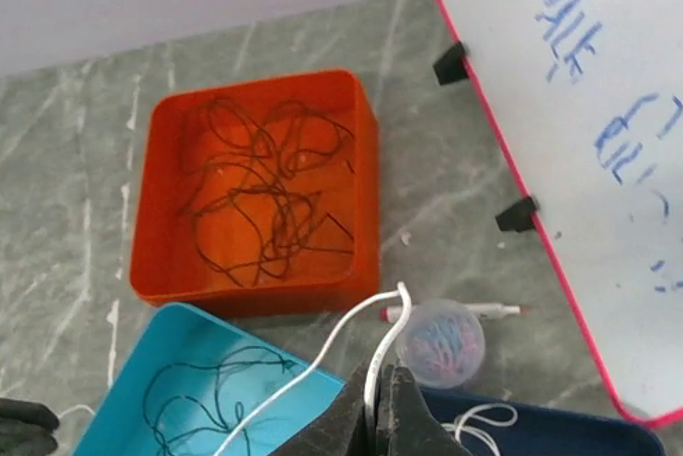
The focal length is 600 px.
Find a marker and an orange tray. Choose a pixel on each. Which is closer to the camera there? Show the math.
Marker: at (494, 310), depth ≈ 44.8 cm
Orange tray: at (257, 210), depth ≈ 51.9 cm
Compare the depths: 44.8 < 51.9
Closer: marker
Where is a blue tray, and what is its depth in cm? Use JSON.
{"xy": [204, 370], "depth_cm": 48.5}
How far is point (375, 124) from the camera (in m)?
0.513
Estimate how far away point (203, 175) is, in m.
0.540
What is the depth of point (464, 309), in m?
0.406
